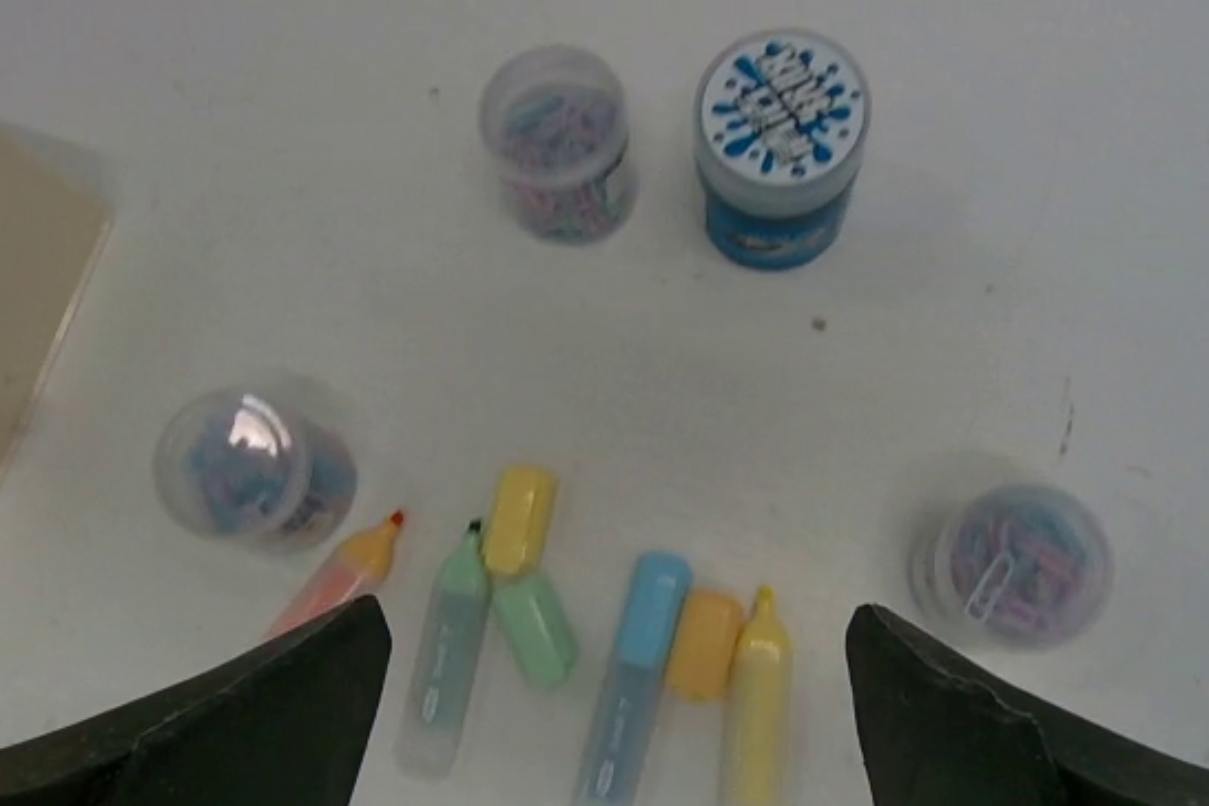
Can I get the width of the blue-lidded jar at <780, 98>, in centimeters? 5.9cm.
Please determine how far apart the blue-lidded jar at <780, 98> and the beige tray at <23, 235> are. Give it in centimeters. 31.6cm.
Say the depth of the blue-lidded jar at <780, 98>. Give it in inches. 12.2in.
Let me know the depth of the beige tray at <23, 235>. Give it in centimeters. 36.0cm.
